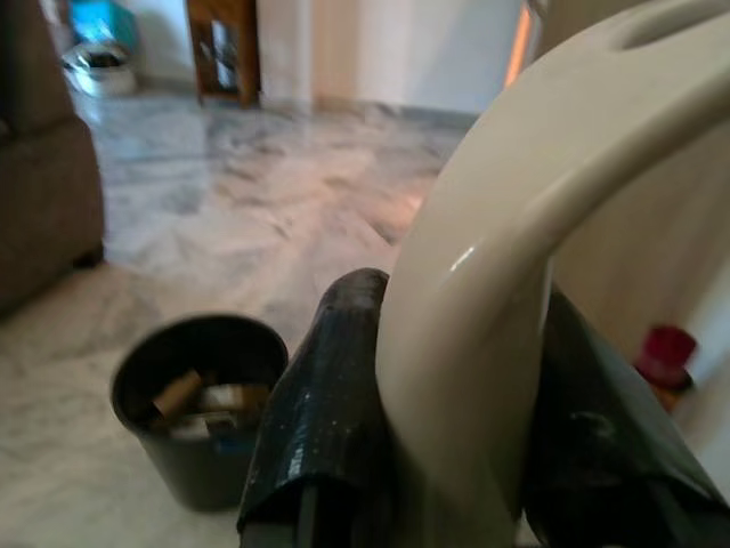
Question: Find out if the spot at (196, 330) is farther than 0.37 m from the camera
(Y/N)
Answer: Y

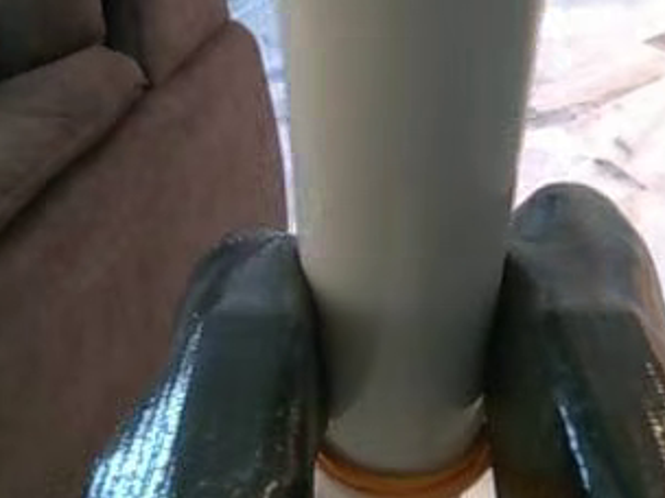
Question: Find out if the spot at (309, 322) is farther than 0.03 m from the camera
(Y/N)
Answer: Y

